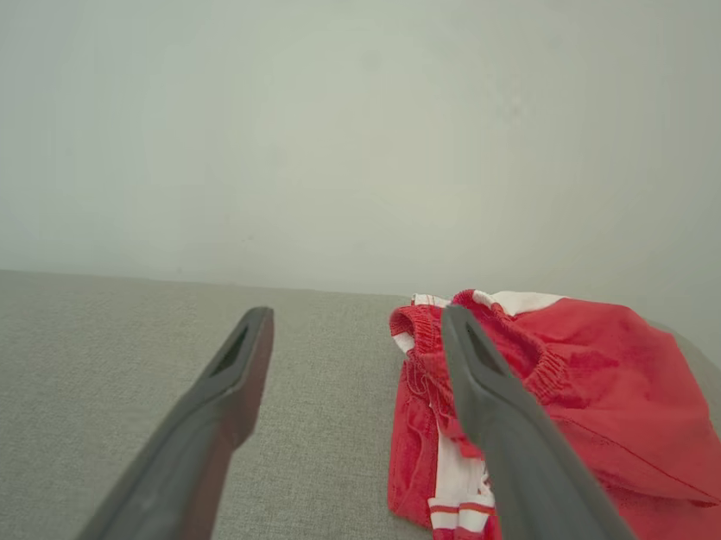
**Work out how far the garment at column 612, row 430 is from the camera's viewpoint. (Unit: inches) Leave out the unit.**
8.6

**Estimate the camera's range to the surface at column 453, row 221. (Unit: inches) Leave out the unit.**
23.6

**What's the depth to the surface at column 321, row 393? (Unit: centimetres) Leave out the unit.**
32.1

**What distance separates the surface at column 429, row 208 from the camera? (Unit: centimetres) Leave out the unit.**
59.5

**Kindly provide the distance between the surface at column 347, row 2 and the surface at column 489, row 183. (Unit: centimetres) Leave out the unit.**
28.8

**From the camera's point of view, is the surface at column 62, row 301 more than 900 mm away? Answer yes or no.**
no

